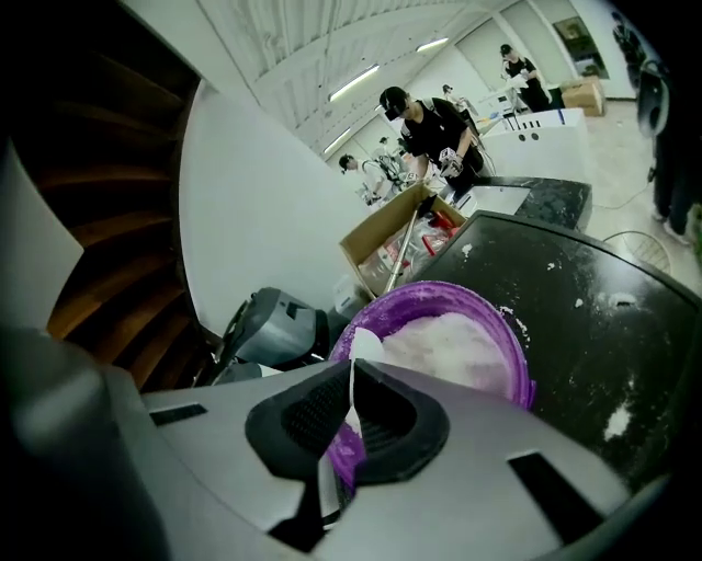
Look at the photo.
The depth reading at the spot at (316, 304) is 143.5 cm.
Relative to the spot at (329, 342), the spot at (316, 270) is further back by 31.5 cm.
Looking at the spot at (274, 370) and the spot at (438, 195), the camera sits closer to the spot at (274, 370).
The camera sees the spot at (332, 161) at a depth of 481.1 cm.
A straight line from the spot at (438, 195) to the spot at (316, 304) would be 121.5 cm long.
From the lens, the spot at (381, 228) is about 83.0 cm away.
